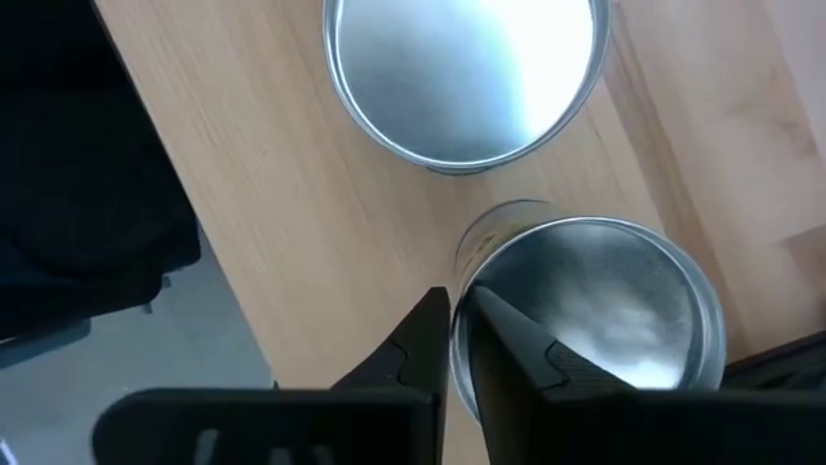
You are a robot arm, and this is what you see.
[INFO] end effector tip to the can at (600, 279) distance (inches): 1.4
